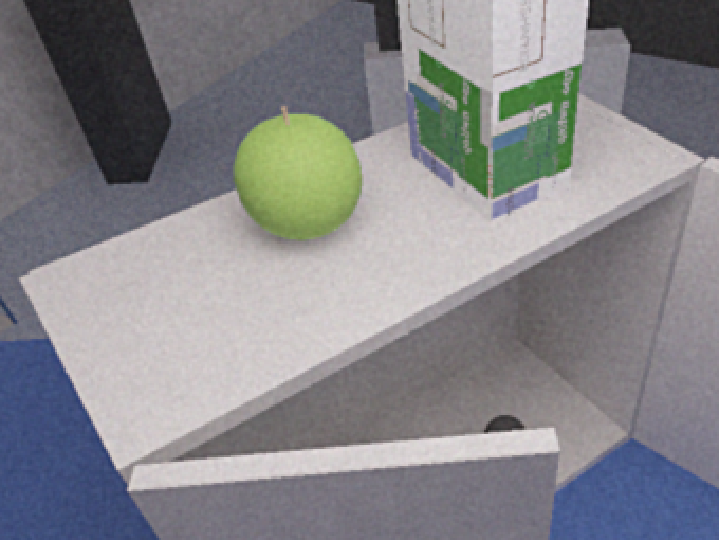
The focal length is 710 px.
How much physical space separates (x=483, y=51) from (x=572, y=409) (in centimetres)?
43.5

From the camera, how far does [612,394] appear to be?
66.8 cm

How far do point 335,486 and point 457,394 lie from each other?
16.78 inches

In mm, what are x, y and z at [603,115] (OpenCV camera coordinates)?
(188, -117, 539)

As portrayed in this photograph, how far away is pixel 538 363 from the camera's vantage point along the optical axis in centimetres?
76.0

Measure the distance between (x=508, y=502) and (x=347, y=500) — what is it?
0.266 feet

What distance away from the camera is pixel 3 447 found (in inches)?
30.93

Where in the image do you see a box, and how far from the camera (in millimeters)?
(491,26), 375 millimeters

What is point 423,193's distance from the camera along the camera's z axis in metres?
0.486

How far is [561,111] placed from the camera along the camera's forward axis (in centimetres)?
43.0

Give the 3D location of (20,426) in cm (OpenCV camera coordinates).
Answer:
(-35.7, 17.1, 80.6)

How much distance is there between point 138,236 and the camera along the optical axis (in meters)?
0.485

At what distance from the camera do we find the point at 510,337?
78.5cm

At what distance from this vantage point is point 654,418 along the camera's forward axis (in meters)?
0.638
